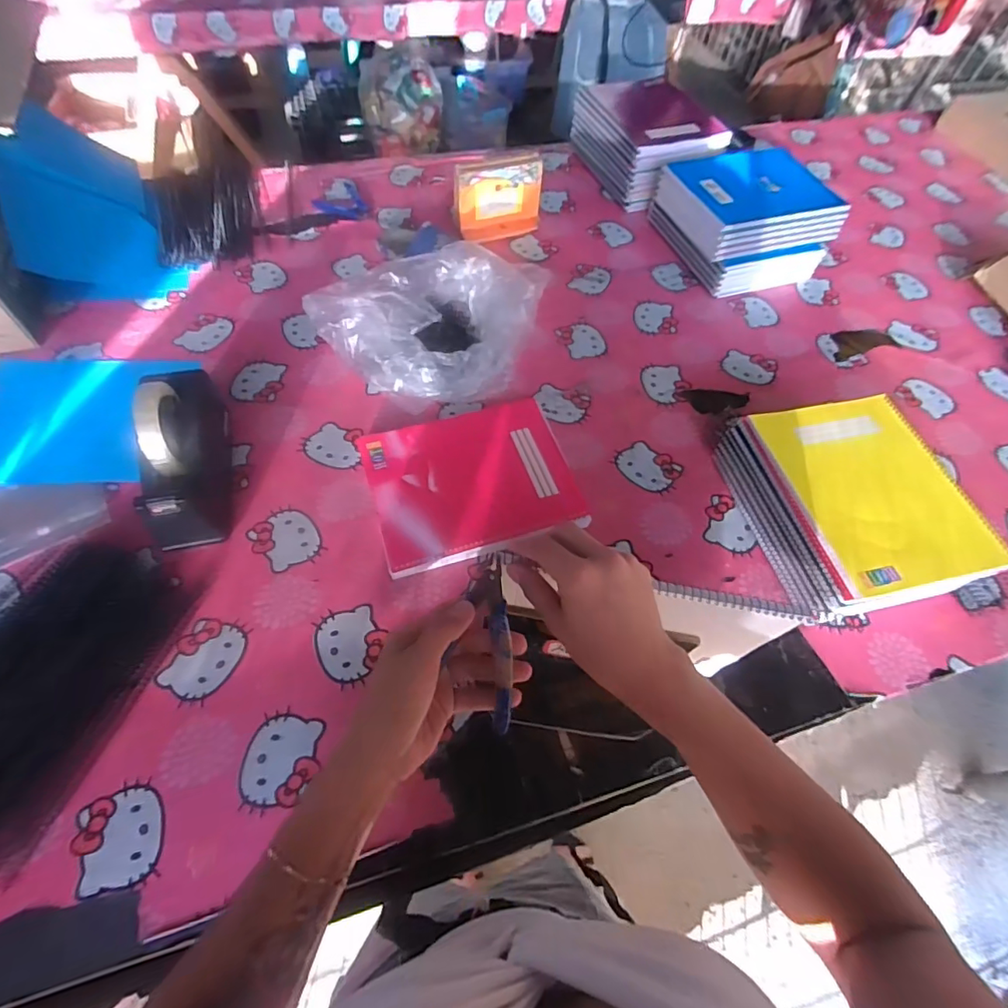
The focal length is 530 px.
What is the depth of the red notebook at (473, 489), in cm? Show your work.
Edge pixels: (375, 510), (567, 464)
Actual size ≈ 25.5 cm
Size in pixels = √((567 − 375)² + (510 − 464)²) = 197 px
Depth = focal length × actual size / size in pixels = 530 × 25.5 / 197 = 68.6 cm
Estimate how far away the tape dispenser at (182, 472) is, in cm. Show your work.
Edge pixels: (179, 371), (186, 548)
Actual size ≈ 20.7 cm
Size in pixels = √((186 − 179)² + (548 − 371)²) = 177 px
Depth = focal length × actual size / size in pixels = 530 × 20.7 / 177 = 62.0 cm
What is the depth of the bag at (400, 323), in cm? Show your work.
Edge pixels: (324, 340), (549, 274)
Actual size ≈ 35.1 cm
Size in pixels = √((549 − 324)² + (340 − 274)²) = 234 px
Depth = focal length × actual size / size in pixels = 530 × 35.1 / 234 = 79.5 cm
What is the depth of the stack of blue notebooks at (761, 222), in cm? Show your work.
Edge pixels: (648, 212), (849, 212)
Actual size ≈ 36.2 cm
Size in pixels = 849 − 648 = 201 px
Depth = focal length × actual size / size in pixels = 530 × 36.2 / 201 = 95.5 cm
